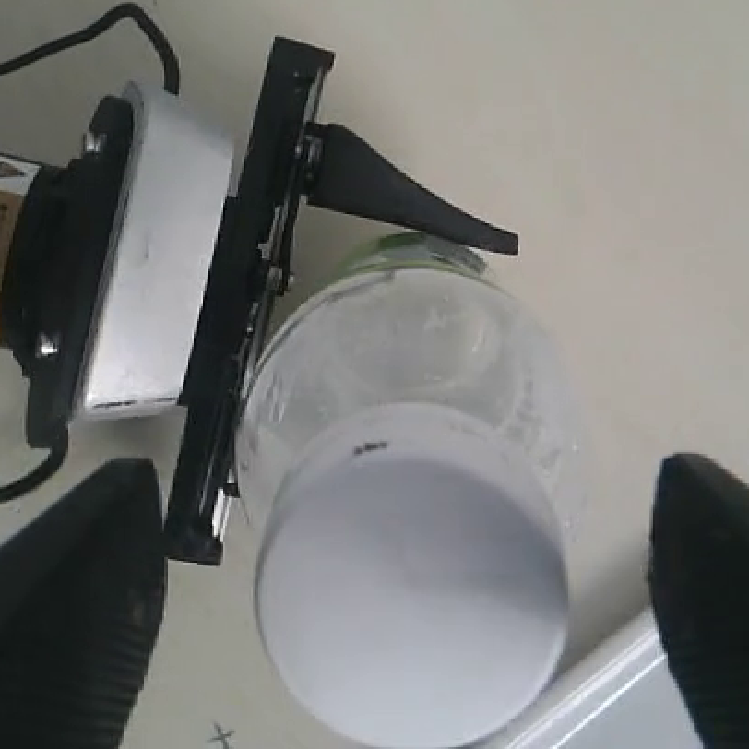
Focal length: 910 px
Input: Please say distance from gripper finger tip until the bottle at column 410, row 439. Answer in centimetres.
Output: 1.5
